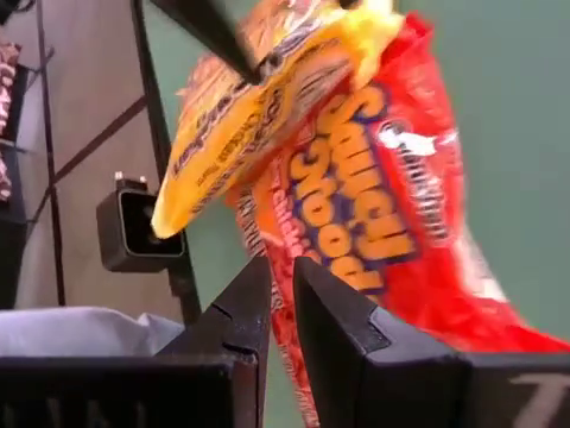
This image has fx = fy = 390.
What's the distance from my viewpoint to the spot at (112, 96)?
Approximately 1.722 metres.
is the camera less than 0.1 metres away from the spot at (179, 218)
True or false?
False.
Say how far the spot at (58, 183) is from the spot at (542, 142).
Approximately 2.203 metres.
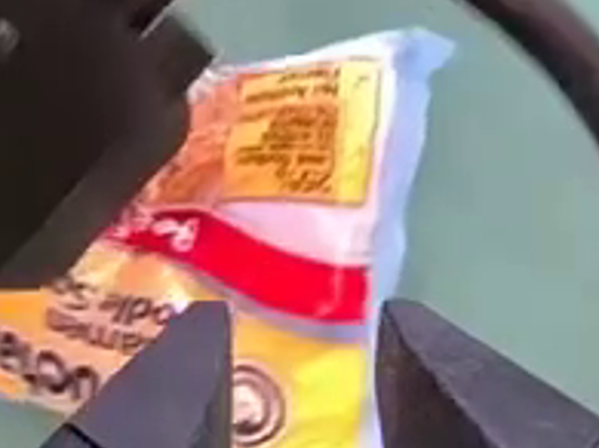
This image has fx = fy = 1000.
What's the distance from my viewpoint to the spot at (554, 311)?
Approximately 0.265 metres.
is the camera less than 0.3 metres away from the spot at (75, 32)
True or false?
True.
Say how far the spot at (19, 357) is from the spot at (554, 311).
Approximately 0.141 metres.
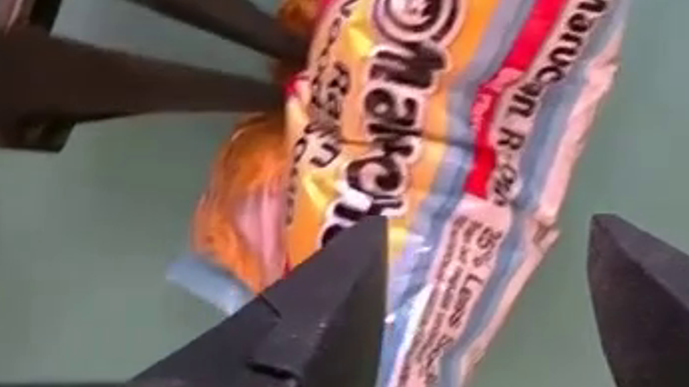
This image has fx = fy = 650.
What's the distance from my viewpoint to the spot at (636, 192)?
Approximately 0.164 metres.
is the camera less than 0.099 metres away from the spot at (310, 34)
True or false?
False.
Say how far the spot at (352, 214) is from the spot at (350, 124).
Approximately 0.022 metres.
